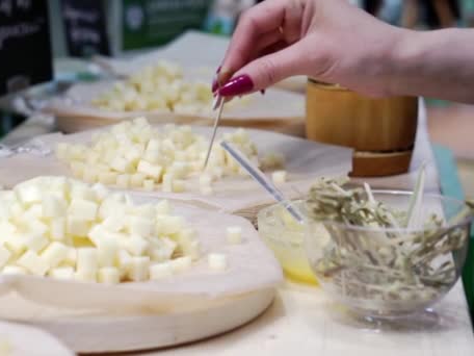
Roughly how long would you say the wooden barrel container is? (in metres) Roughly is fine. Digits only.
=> 0.13
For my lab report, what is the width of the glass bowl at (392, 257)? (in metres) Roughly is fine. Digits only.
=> 0.12
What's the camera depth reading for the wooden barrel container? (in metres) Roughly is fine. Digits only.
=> 1.45
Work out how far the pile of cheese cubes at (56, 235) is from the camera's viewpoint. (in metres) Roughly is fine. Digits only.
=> 1.05
